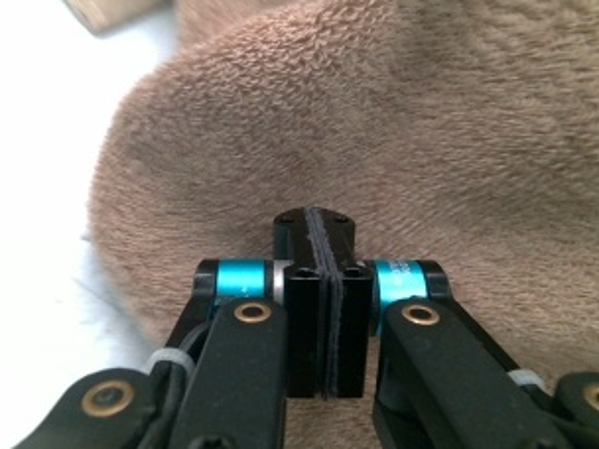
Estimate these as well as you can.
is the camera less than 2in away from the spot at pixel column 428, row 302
no
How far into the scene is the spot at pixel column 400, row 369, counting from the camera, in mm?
around 67mm
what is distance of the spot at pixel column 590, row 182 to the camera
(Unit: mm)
around 102mm
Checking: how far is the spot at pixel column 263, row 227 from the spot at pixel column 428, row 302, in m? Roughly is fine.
around 0.05m
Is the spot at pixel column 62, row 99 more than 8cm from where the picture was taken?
yes
